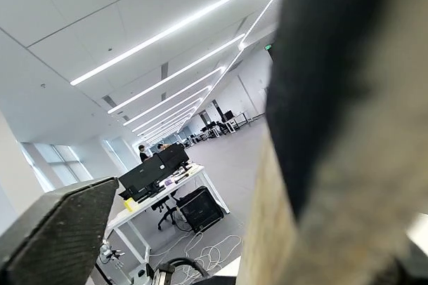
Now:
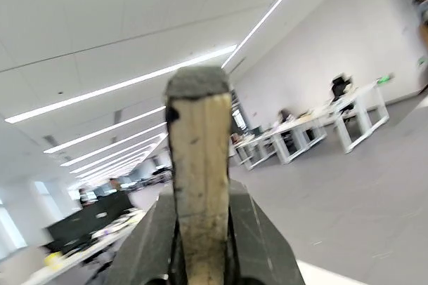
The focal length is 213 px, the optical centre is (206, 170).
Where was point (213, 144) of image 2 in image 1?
moved
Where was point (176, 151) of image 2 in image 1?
moved
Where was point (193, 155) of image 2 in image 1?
moved
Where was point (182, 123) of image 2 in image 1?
moved
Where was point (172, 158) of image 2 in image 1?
on the gripper
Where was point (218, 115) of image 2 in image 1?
moved
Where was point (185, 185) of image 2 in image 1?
moved
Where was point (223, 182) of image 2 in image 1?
moved
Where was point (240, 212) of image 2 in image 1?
on the gripper
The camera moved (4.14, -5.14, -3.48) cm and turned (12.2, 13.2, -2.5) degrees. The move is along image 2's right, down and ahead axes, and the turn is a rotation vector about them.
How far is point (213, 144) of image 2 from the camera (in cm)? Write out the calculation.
In image 1: it moved, so can't triangulate
Depth by eye ≈ 5.9 cm
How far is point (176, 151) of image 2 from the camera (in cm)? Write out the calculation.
In image 1: it moved, so can't triangulate
Depth by eye ≈ 5.9 cm
